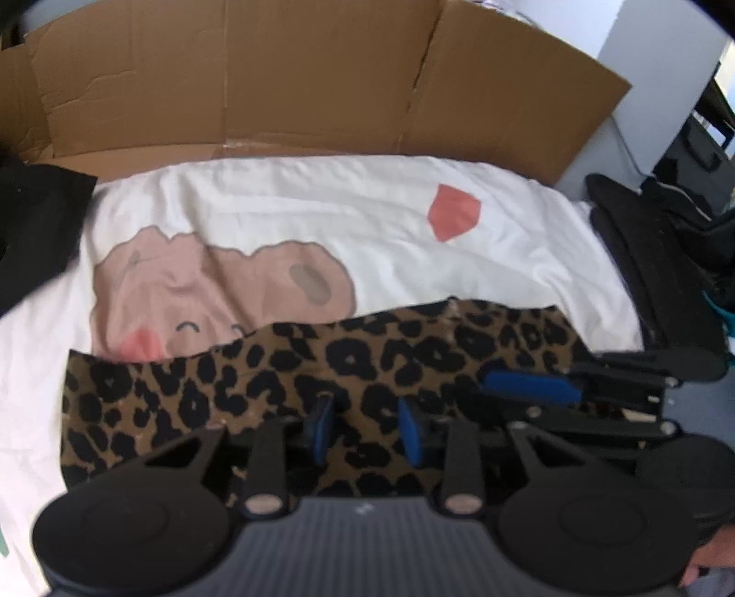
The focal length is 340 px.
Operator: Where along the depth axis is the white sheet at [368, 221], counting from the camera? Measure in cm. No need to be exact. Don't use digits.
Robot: Twenty-seven centimetres
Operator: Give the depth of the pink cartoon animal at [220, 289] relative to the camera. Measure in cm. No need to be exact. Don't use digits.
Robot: Twenty centimetres
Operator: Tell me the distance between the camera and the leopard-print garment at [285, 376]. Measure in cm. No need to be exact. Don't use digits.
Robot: Sixteen centimetres
